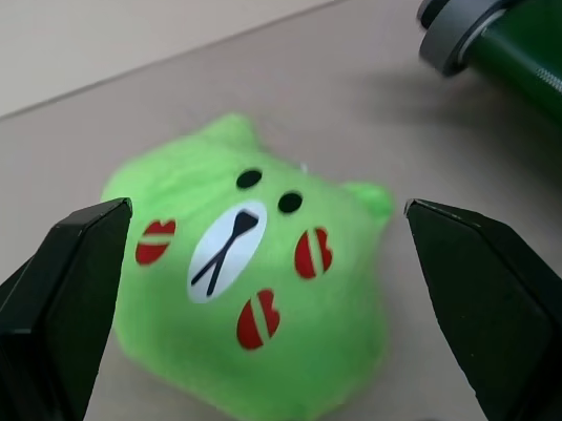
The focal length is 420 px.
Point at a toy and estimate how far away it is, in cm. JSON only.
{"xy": [248, 306], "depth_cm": 11.7}
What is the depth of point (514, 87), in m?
0.153
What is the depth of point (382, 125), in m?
0.200
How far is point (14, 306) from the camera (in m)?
0.062
